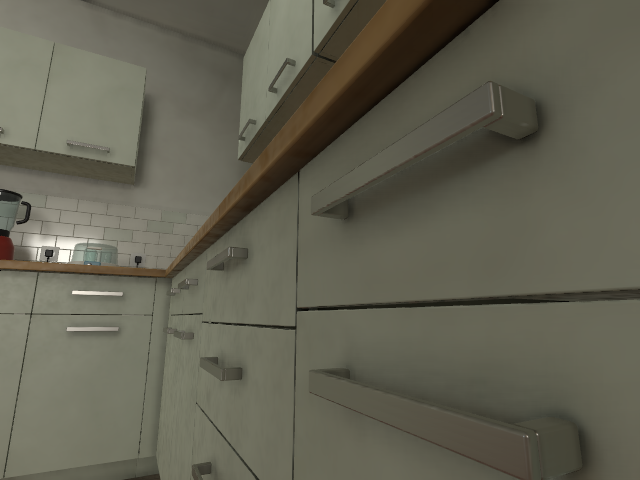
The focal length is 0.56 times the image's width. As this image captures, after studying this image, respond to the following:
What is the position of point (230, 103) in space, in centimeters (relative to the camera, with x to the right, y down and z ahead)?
(-66.1, -100.9, 269.6)

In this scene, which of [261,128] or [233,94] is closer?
[261,128]

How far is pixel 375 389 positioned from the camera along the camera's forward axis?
0.724ft

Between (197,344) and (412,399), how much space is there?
0.871 m

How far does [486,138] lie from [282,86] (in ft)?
4.266

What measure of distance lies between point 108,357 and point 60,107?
1.312 meters

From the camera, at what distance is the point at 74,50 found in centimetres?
197.6

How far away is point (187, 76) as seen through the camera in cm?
258.1

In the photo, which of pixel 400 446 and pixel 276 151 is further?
pixel 276 151

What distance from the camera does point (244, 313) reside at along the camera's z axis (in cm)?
60.1

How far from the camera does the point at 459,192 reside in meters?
0.221

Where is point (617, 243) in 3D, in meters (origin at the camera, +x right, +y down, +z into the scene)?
(0.119, 0.001, 0.146)

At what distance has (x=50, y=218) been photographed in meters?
2.047

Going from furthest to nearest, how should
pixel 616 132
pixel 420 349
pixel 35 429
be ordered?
1. pixel 35 429
2. pixel 420 349
3. pixel 616 132

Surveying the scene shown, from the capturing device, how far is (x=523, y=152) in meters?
0.186

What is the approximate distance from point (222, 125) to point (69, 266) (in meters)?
1.484

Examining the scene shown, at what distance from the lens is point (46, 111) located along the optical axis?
186.2 centimetres

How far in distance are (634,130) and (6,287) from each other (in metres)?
1.920

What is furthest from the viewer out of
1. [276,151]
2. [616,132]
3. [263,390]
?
[263,390]

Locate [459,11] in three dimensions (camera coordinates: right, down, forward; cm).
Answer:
(8.5, -13.9, 22.3)

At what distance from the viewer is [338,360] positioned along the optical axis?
32.5 centimetres

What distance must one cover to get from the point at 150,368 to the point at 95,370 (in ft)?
0.698

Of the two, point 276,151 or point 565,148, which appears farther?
point 276,151
